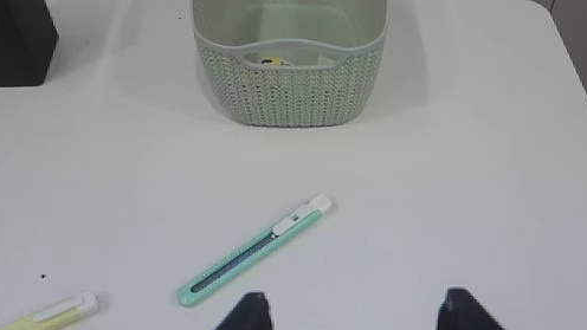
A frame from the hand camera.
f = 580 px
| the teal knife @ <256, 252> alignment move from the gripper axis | Left 0.062 m, down 0.136 m. |
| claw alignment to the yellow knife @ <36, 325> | Left 0.191 m, down 0.154 m. |
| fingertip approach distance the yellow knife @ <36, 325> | 0.198 m. |
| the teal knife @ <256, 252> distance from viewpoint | 0.405 m. |
